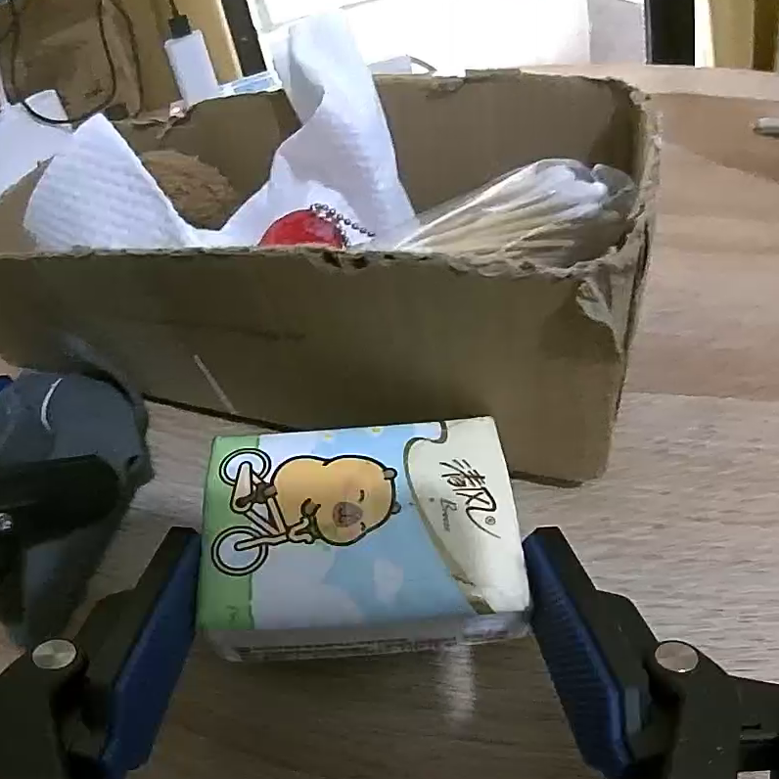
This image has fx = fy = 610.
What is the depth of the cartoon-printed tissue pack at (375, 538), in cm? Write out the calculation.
True size ≈ 6.0 cm
Edge pixels: (203, 552), (518, 528)
Size in the image = √((518 - 203)² + (552 - 528)²) = 316 px
Depth = focal length × true size / size in the image = 610 × 6.0 / 316 = 11.6 cm
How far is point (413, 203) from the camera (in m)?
0.235
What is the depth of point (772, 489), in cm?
13.0
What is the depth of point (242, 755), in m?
0.115
